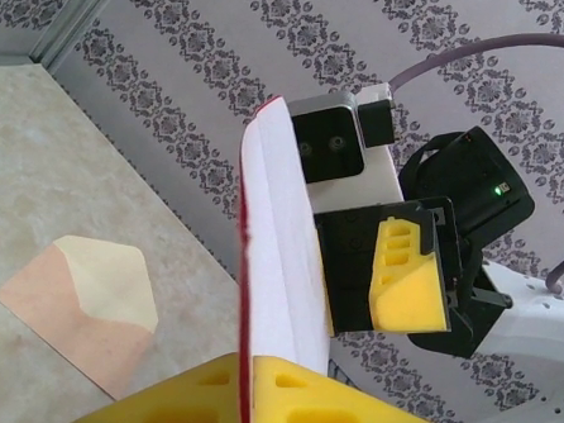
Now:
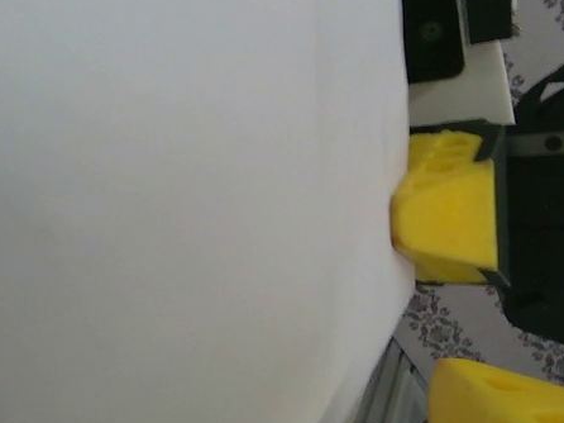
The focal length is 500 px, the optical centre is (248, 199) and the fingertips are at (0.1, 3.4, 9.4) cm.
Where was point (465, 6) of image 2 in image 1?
[359, 123]
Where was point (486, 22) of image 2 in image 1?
[375, 132]
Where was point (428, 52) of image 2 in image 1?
[336, 159]
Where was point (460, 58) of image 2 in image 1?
[361, 161]
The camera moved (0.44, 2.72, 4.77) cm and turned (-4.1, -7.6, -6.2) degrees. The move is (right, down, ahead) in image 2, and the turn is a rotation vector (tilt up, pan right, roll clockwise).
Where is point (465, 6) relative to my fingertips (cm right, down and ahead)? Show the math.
Same point in image 1: (359, 123)
Lens distortion: small
Without the rotation = (359, 123) rotated by (4.1, 7.6, 6.2) degrees = (443, 99)
Parallax in y = 99 - 6 = 93 px
Pixels from centre = 99 - 199 = -100 px
Depth = (focal length * move down - pixels from centre * move ahead) / parallax = (500 * 2.72 - (-100) * 4.77) / 93 = (1360 - (-477)) / 93 = 1837 / 93 = 19.8 cm
Right of the camera = (x - centre x) * depth / focal length = (465 - 248) * 19.8 / 500 = 8.6 cm
Down from the camera = (y - centre y) * depth / focal length = (6 - 199) * 19.8 / 500 = -7.6 cm
Offset = (right, down, depth) - fingertips = (8.6, -7.6, 19.8) - (0.1, 3.4, 9.4) = (8.5, -11.0, 10.4) cm
If I closed now, would that point be between the fingertips? no
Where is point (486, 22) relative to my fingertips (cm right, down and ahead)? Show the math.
Same point in image 1: (375, 132)
Lens distortion: small
Without the rotation = (375, 132) rotated by (4.1, 7.6, 6.2) degrees = (459, 110)
Parallax in y = 110 - 22 = 88 px
Pixels from centre = 110 - 199 = -89 px
Depth = (focal length * move down - pixels from centre * move ahead) / parallax = (500 * 2.72 - (-89) * 4.77) / 88 = (1360 - (-424.53)) / 88 = 1784.53 / 88 = 20.3 cm
Right of the camera = (x - centre x) * depth / focal length = (486 - 248) * 20.3 / 500 = 9.7 cm
Down from the camera = (y - centre y) * depth / focal length = (22 - 199) * 20.3 / 500 = -7.2 cm
Offset = (right, down, depth) - fingertips = (9.7, -7.2, 20.3) - (0.1, 3.4, 9.4) = (9.6, -10.6, 10.9) cm
If I closed now, would that point be between the fingertips? no
